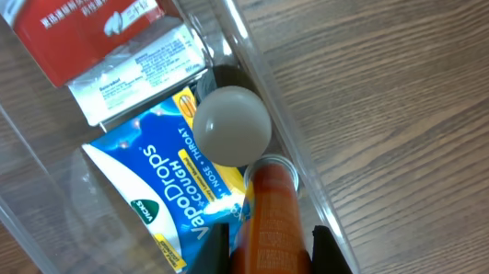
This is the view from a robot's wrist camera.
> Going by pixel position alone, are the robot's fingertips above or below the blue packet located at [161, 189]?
The robot's fingertips appear below the blue packet located at [161, 189] in the picture.
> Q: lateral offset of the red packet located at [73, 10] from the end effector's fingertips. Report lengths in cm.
Should be 9.0 centimeters to the left.
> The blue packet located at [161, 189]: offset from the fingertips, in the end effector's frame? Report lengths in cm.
Move 7.0 centimeters to the left, 4.6 centimeters down and 8.9 centimeters forward.
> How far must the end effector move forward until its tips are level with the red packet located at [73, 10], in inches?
Roughly 3.1 inches ahead of the tips.
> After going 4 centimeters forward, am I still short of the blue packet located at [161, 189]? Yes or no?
yes
